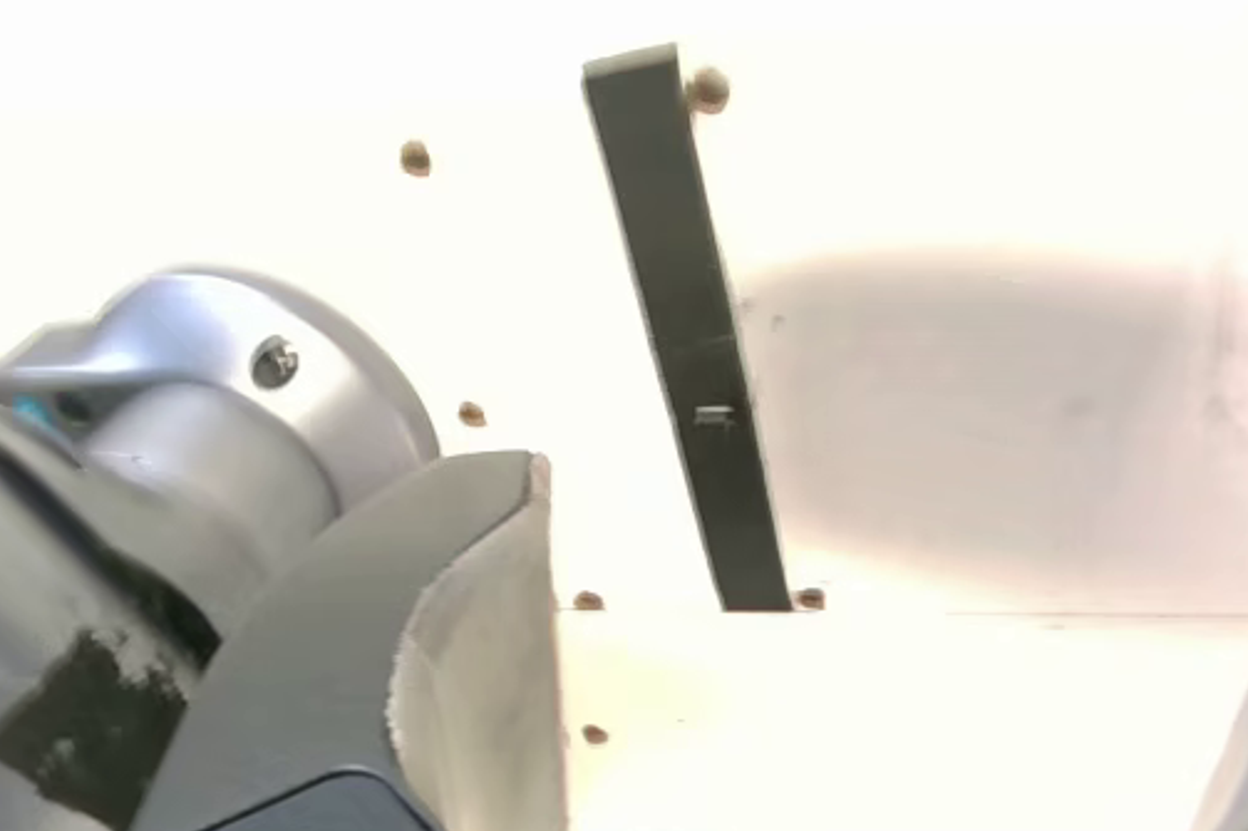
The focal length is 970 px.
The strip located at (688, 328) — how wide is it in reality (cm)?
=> approximately 1.9 cm
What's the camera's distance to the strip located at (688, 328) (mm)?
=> approximately 218 mm
